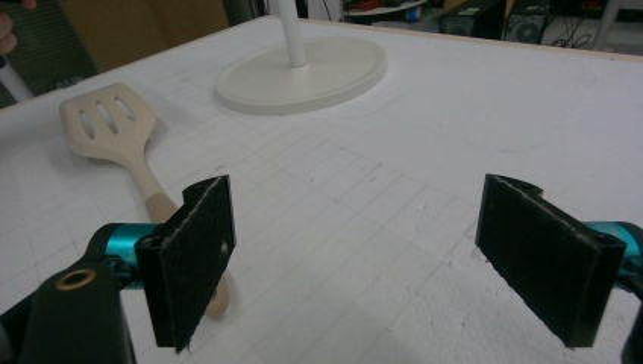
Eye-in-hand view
Input: Which has more distance from the camera: pixel (x=528, y=252) or pixel (x=207, y=64)?
Output: That would be pixel (x=207, y=64).
Input: Estimate, in the real 3D scene, the distance from pixel (x=496, y=46) to pixel (x=528, y=252). A rough figure will do.
Output: Just about 38 cm.
Input: Which one is less deep in the scene, pixel (x=502, y=191) or pixel (x=329, y=62)?
Output: Pretty sure it's pixel (x=502, y=191).
Input: depth of pixel (x=15, y=163)
A rough figure will do.
Output: It's about 34 cm away.
Input: What's the depth to pixel (x=496, y=46)? A rough figure will do.
Output: I'd estimate 38 cm.
Input: Let me know the depth of pixel (x=596, y=316). A rough figure will do.
Output: 6 cm.
Input: What distance is there between pixel (x=502, y=191) and pixel (x=207, y=64)? A rough figure will do.
Output: It's about 50 cm.
